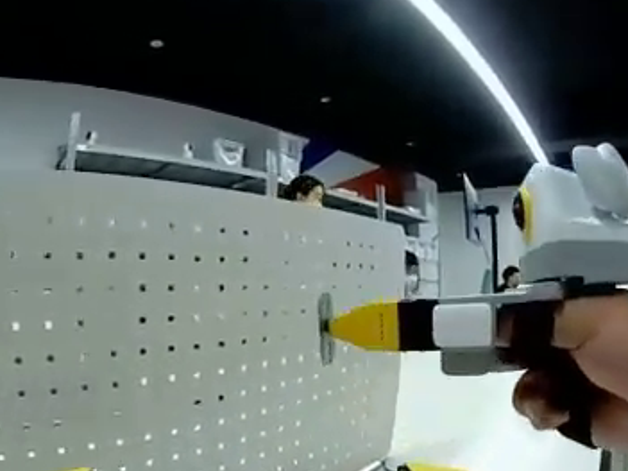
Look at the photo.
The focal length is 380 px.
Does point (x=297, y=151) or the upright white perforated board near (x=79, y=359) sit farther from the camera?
Point (x=297, y=151)
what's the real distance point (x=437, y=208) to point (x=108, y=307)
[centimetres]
Around 563.2 centimetres
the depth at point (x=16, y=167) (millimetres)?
Around 2020 millimetres
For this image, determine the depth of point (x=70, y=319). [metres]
Around 0.231 metres
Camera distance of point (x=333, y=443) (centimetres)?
Around 43.5 centimetres
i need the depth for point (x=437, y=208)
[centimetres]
Around 548.9 centimetres
